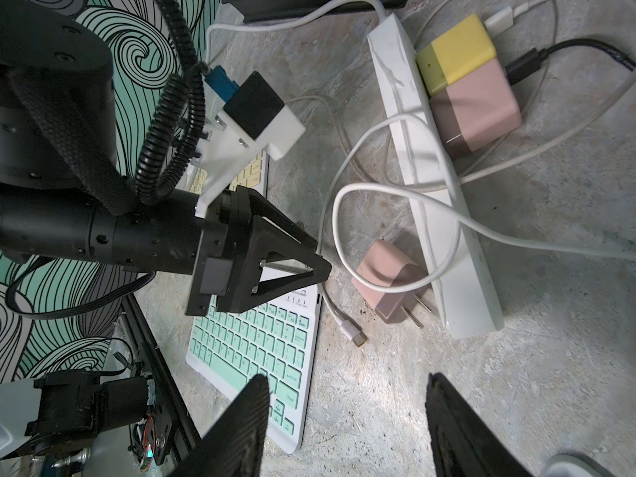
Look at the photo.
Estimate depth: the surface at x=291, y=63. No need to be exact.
Maybe 36 centimetres.
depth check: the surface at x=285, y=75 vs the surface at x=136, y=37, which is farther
It's the surface at x=136, y=37.
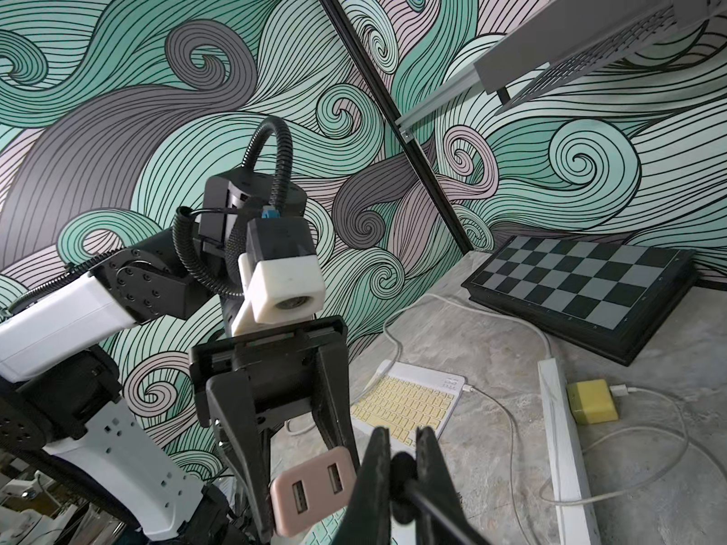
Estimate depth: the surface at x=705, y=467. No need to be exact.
Maybe 25 centimetres.
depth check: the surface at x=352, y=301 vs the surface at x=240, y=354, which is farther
It's the surface at x=352, y=301.
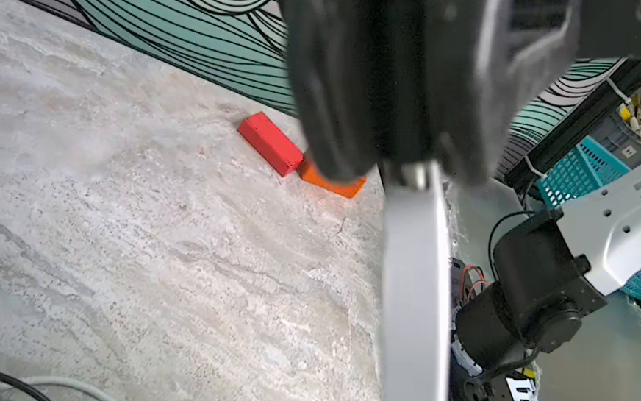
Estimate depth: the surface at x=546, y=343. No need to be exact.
Maybe 39 centimetres.
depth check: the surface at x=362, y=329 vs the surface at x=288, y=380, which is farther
It's the surface at x=362, y=329.
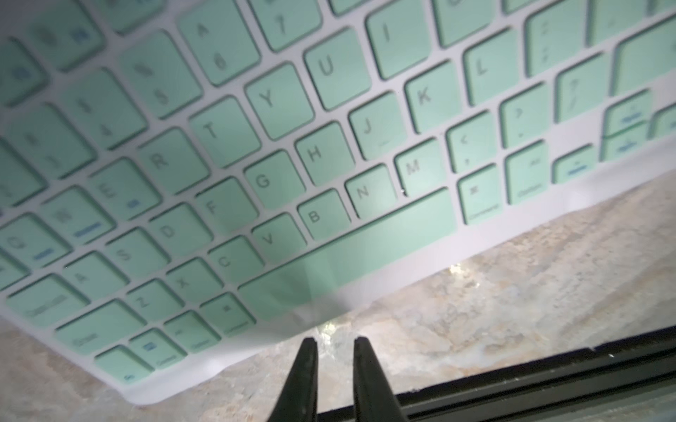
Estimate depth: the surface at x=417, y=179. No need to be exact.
Maybe 8 centimetres.
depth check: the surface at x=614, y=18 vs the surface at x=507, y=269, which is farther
It's the surface at x=507, y=269.
